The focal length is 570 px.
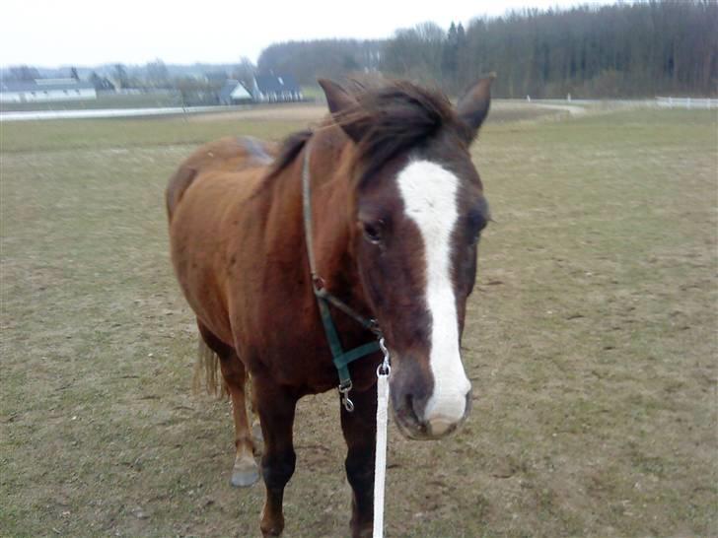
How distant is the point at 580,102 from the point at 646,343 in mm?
44241

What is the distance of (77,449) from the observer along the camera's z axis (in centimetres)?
338

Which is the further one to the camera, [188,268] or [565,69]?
[565,69]

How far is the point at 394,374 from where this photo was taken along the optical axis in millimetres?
1527

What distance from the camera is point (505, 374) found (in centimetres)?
412

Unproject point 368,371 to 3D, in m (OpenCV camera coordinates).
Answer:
(0.04, 0.40, 2.18)

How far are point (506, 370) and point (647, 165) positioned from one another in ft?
39.6

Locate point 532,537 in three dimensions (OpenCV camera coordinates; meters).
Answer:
(0.82, 1.27, 2.69)

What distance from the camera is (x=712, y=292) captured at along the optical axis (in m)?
5.57

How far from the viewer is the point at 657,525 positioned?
8.88 ft

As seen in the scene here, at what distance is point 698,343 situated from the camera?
450cm

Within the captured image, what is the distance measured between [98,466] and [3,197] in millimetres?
10325

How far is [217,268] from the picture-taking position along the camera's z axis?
2617 millimetres

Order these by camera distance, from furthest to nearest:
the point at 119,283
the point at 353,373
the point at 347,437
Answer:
the point at 119,283 > the point at 347,437 > the point at 353,373

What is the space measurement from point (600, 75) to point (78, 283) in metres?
46.5

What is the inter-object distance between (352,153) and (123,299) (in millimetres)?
4760

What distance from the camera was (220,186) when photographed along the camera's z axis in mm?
3055

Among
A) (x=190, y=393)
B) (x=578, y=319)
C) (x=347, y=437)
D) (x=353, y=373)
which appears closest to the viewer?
(x=353, y=373)

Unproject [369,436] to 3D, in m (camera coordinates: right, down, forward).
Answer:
(0.05, 0.74, 2.52)

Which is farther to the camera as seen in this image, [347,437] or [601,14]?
[601,14]

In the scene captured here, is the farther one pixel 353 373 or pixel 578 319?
pixel 578 319

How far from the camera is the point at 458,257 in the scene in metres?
1.49

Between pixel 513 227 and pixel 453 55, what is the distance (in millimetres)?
3777
